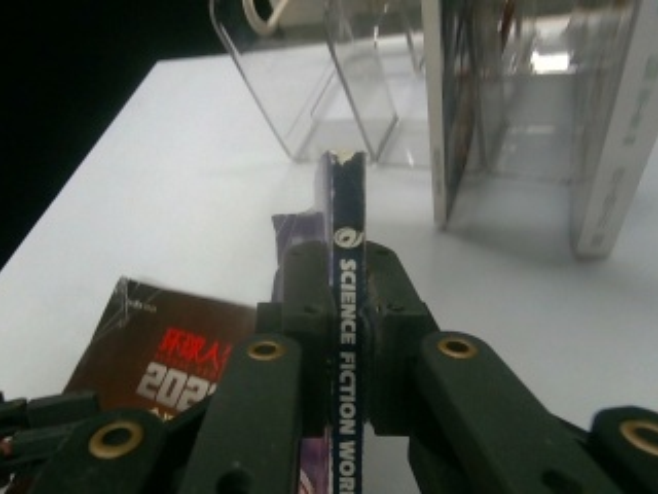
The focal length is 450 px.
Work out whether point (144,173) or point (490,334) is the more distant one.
Point (144,173).
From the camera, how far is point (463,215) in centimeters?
About 29.3 centimeters.
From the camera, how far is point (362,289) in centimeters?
About 8.8 centimeters.
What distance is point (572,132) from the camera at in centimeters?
About 29.1 centimeters.
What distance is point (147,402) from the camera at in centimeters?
About 29.7 centimeters.
